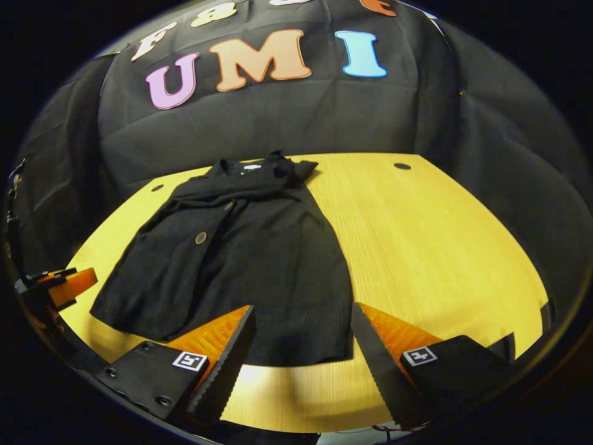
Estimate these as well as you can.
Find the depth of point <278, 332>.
Roughly 16.5 centimetres.
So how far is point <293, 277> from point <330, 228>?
Approximately 10.4 centimetres.
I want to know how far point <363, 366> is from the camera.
Approximately 12.8 centimetres.
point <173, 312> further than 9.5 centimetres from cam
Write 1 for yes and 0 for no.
1
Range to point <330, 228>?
It's roughly 28.7 centimetres from the lens.
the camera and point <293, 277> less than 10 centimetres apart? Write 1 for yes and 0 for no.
0
